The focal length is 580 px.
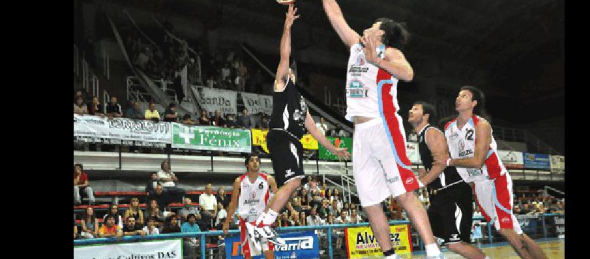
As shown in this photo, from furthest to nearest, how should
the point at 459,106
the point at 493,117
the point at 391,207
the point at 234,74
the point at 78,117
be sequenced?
the point at 493,117 > the point at 234,74 > the point at 391,207 > the point at 78,117 > the point at 459,106

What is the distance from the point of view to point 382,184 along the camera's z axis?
15.6ft

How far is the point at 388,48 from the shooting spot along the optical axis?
4795 mm

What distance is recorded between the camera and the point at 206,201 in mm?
12343

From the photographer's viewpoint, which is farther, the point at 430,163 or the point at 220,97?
the point at 220,97

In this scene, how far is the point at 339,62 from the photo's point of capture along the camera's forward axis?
2651 centimetres

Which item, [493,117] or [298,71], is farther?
[493,117]

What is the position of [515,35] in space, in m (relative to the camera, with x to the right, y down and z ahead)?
(10.77, -4.59, 28.03)

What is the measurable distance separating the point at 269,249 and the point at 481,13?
21.2 metres

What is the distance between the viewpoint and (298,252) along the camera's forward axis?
12297 mm

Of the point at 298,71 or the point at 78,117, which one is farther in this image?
the point at 298,71

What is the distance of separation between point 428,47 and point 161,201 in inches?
717

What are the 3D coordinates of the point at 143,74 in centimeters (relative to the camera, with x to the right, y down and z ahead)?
(-484, -177, 1885)

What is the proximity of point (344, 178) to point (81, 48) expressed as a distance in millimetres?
9124

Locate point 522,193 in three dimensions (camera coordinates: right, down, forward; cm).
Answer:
(1052, 295, 2634)

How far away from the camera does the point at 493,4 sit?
81.6 feet

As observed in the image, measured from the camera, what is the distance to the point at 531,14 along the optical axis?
87.5ft

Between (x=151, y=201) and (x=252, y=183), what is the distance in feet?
14.4

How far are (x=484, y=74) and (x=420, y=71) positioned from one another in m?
4.61

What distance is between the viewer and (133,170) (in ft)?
48.8

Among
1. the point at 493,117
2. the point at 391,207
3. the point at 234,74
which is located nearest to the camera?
the point at 391,207

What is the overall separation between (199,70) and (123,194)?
23.2 ft

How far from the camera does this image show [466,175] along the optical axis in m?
5.16
